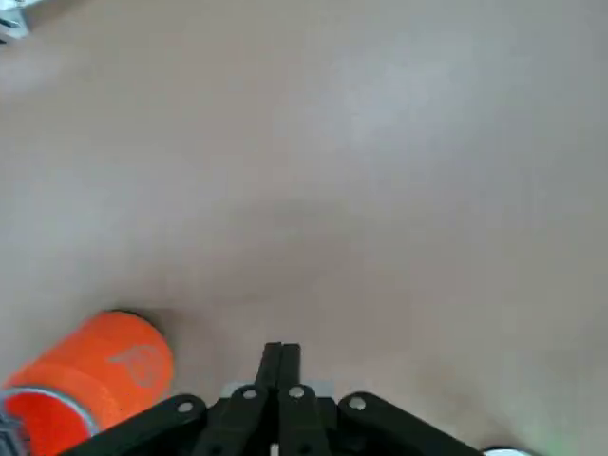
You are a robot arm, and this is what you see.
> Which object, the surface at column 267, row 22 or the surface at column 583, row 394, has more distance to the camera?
the surface at column 583, row 394
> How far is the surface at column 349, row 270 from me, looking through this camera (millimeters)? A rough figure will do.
~608 mm
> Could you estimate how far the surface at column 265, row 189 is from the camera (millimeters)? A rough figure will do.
~587 mm
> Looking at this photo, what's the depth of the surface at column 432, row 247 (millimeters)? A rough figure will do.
~593 mm
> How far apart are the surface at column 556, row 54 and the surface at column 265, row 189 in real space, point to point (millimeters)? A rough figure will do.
~467 mm
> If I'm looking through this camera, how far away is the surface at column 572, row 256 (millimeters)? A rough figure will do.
~584 mm
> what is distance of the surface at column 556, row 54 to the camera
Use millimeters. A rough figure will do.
~523 mm
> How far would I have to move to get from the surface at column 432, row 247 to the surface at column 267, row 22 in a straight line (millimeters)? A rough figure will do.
~426 mm
